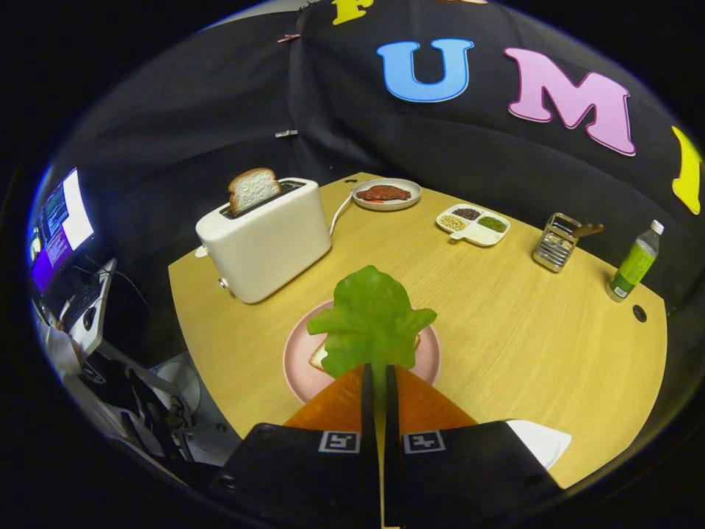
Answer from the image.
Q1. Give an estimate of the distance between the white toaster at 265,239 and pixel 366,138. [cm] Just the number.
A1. 71.0

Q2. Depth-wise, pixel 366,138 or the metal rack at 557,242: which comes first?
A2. metal rack at 557,242

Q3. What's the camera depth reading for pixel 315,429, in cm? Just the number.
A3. 7.3

